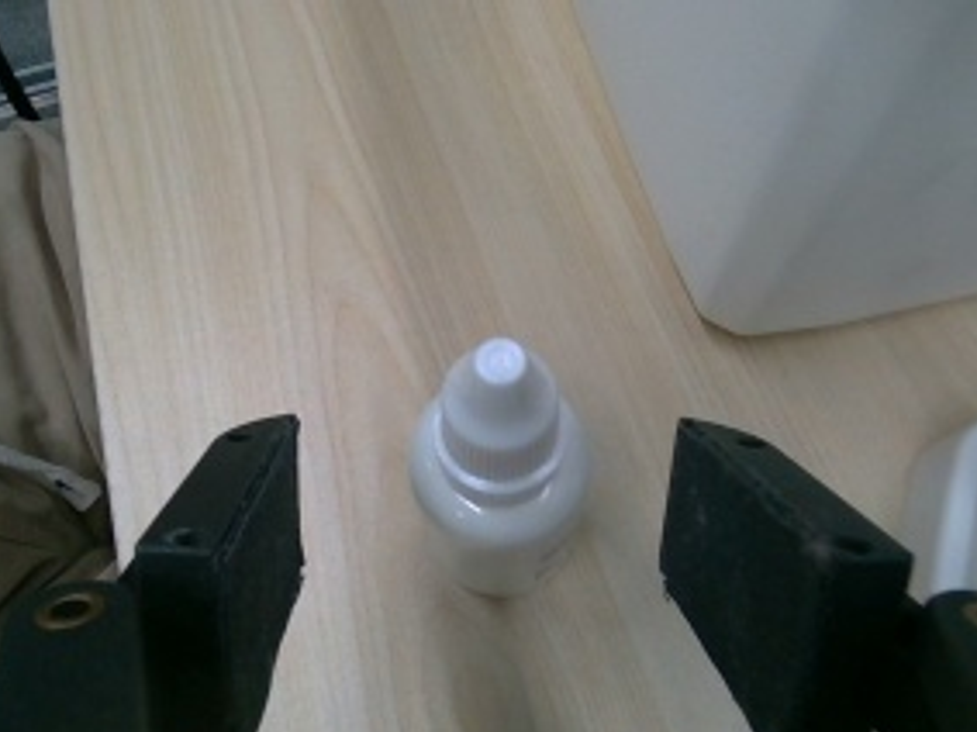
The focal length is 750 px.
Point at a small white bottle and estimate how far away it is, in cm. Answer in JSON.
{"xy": [498, 454], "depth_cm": 10.3}
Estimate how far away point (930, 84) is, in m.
0.101
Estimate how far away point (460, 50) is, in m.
0.227
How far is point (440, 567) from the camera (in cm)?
17.0
